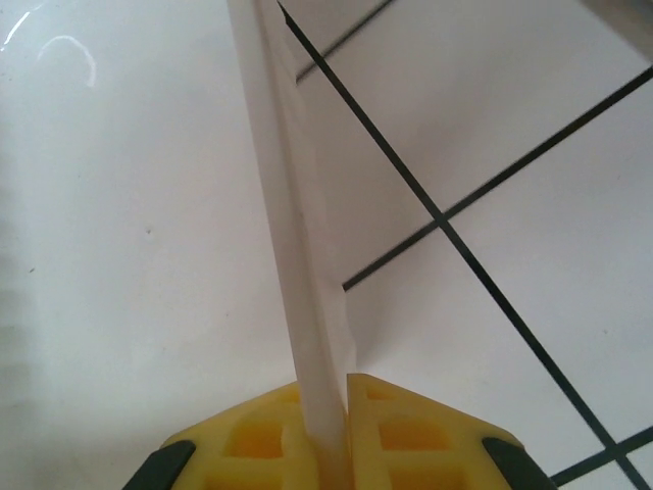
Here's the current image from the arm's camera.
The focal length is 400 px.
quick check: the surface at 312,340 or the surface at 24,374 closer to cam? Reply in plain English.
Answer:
The surface at 312,340 is closer to the camera.
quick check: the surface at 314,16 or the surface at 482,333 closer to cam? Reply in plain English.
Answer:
The surface at 482,333 is closer to the camera.
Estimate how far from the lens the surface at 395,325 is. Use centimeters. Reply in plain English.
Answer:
The surface at 395,325 sits about 16.7 centimeters away.
